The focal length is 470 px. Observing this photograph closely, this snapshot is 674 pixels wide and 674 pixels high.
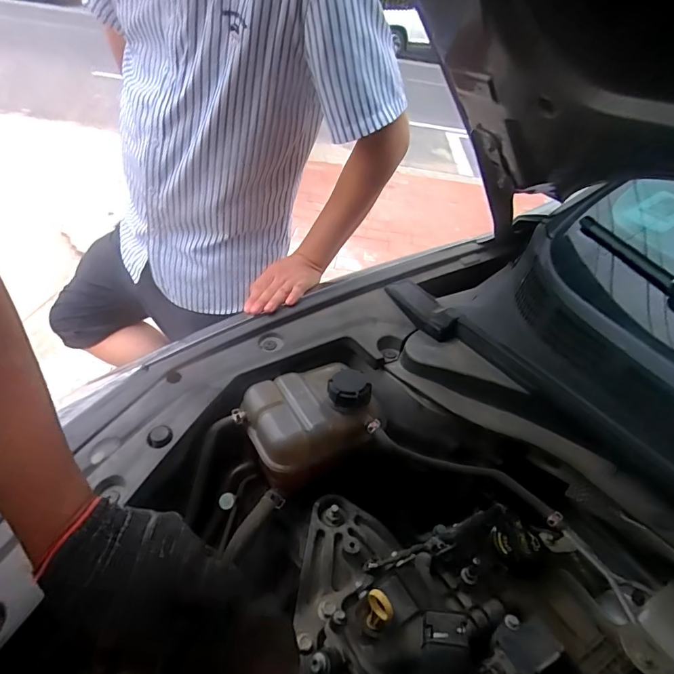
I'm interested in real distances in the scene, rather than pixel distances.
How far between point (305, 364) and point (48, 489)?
38.6 cm

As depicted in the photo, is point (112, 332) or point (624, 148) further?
point (112, 332)

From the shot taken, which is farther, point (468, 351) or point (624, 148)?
point (468, 351)

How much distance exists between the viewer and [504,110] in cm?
56.9

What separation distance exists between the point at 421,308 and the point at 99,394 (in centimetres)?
47.3

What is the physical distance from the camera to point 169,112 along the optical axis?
731 millimetres

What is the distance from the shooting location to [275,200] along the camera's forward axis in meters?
0.825

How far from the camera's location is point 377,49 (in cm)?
64.3

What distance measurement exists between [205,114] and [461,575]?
2.350 ft

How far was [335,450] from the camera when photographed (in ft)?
1.959

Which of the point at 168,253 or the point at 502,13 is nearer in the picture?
the point at 502,13

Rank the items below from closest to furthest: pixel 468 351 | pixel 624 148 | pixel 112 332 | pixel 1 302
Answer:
1. pixel 1 302
2. pixel 624 148
3. pixel 468 351
4. pixel 112 332

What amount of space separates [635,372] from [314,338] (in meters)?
0.413

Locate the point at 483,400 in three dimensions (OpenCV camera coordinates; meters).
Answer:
(0.196, 0.085, 0.627)

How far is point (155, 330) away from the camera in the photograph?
3.660 feet

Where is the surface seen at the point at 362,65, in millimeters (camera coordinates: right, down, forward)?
(35, -374, 644)

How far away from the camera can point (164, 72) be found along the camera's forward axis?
714mm

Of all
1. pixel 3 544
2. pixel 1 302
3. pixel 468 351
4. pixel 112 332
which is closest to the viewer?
pixel 1 302

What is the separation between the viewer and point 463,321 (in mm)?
669

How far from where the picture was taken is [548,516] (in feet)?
1.823

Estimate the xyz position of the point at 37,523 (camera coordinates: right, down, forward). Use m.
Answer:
(-0.199, 0.124, 0.312)

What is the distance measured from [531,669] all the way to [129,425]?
48.4cm

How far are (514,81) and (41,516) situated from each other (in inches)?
24.28
